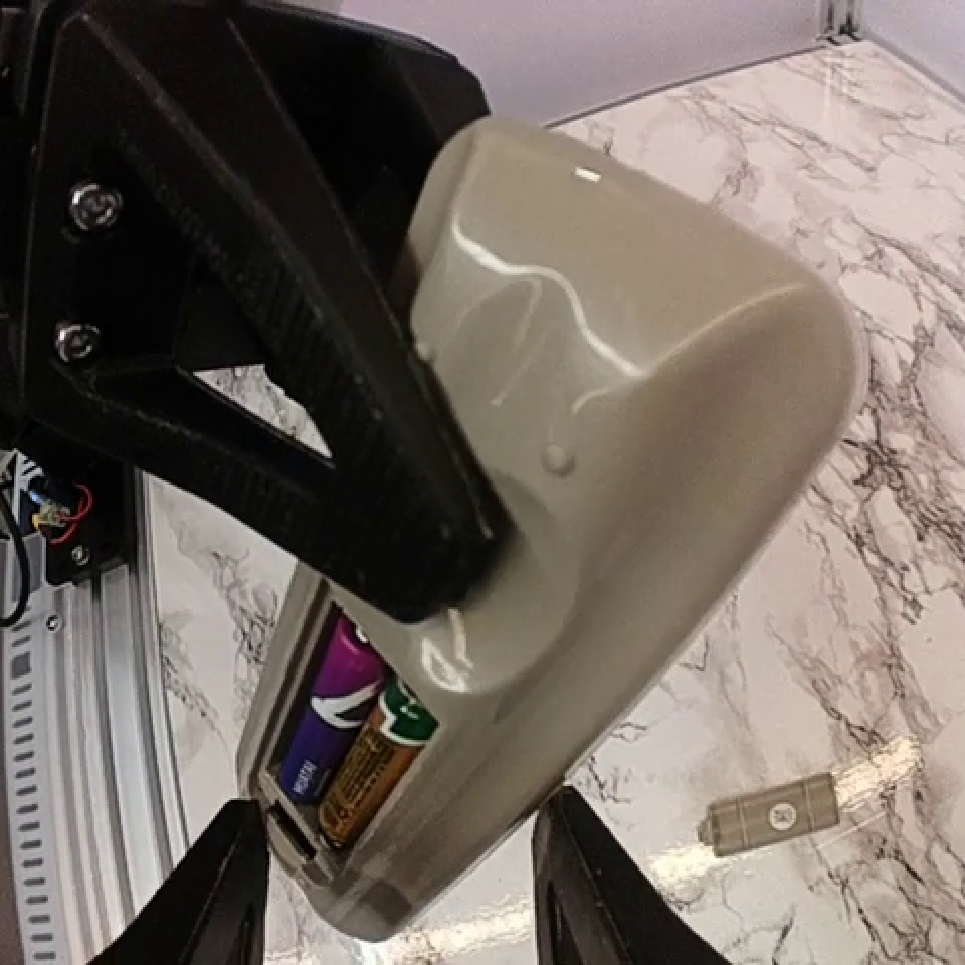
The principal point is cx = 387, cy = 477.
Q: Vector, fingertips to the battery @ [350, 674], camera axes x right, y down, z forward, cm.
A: (-0.7, -2.5, -0.6)
